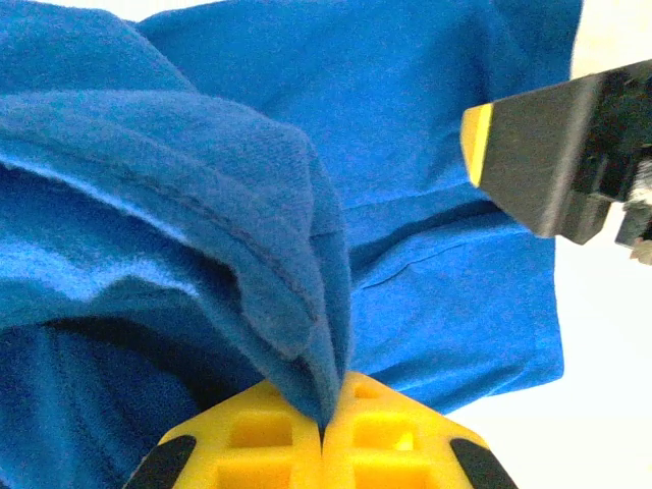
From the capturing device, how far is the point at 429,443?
6.2 cm

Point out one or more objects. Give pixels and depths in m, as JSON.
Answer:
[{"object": "t-shirt", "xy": [428, 131], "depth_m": 0.205}]

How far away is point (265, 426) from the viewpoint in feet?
0.24

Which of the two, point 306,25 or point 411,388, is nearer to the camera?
point 306,25

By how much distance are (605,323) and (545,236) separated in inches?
6.97

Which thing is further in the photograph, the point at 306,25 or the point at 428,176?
the point at 428,176

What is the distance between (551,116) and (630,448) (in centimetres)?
32.0

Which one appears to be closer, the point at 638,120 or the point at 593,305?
the point at 638,120

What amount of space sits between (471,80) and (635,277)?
191mm

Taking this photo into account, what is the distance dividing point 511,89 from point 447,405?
0.19 meters

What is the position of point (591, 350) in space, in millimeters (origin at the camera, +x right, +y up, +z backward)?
(193, -73, -280)

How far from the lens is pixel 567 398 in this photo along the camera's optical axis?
0.28 metres

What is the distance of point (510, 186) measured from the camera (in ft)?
0.52

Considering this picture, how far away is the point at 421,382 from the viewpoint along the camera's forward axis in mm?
239

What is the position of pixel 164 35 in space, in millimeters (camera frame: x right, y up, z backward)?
(-66, 91, -169)

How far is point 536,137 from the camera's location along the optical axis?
0.14m

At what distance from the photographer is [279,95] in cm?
18.6

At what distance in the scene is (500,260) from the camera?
0.777 ft
